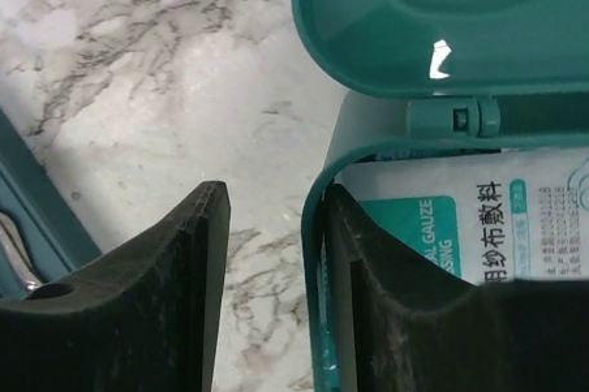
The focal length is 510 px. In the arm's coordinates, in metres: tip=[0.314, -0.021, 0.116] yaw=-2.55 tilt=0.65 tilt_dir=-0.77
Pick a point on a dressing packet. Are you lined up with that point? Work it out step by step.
Dressing packet: pixel (542, 212)
Going straight down, the gripper lands at: (315, 119)
Error right in the picture ≈ 0.082 m
Error up in the picture ≈ -0.012 m
Picture right, in the arm's axes = (cos(yaw), sin(yaw)) = (cos(-2.55), sin(-2.55)) = (-0.830, -0.558)
Picture up, in the arm's axes = (-sin(yaw), cos(yaw)) = (0.558, -0.830)
Move = error right * picture right + error up * picture up = 0.082 * (-0.830, -0.558) + (-0.012) * (0.558, -0.830) = (-0.075, -0.036) m
Goal = tip + move = (0.314, -0.021) + (-0.075, -0.036) = (0.239, -0.057) m
Length of the move = sqrt((-0.075)^2 + (-0.036)^2) = 0.083 m
Lined up (within 0.02 m)? 0.083 >= 0.02, so no
